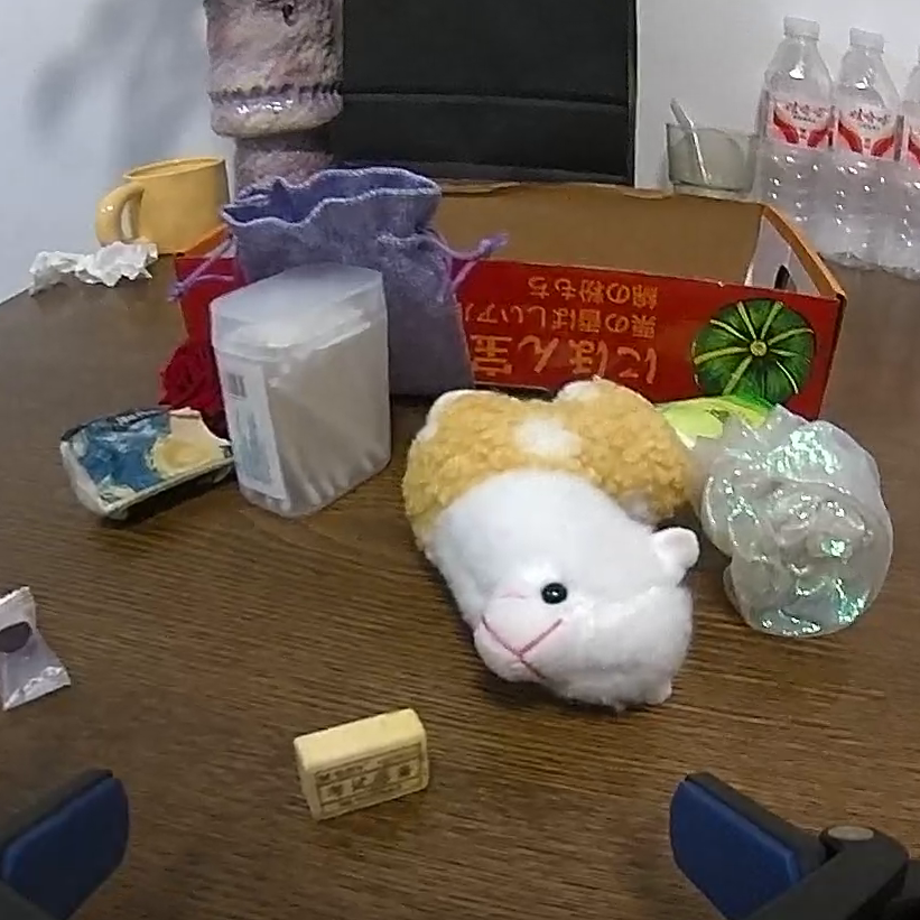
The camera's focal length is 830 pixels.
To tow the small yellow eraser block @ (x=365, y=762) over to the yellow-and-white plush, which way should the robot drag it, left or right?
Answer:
Right
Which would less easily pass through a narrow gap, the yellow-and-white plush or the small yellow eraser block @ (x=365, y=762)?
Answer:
The yellow-and-white plush
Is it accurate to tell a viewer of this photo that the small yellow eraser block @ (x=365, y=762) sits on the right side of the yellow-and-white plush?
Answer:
No
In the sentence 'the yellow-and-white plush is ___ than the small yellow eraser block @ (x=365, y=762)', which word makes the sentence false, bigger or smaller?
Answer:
Smaller
